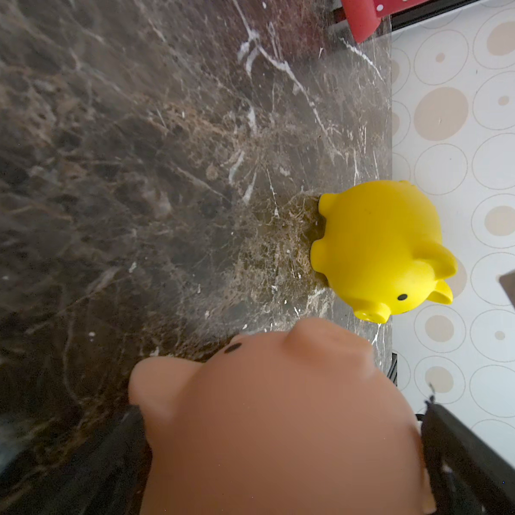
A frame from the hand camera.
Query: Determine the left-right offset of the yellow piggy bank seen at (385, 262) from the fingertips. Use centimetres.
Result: It's 8 centimetres right.
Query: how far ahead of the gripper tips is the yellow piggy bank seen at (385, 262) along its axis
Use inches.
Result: Estimated 5 inches.
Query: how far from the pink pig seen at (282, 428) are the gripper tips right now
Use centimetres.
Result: The gap is 2 centimetres.
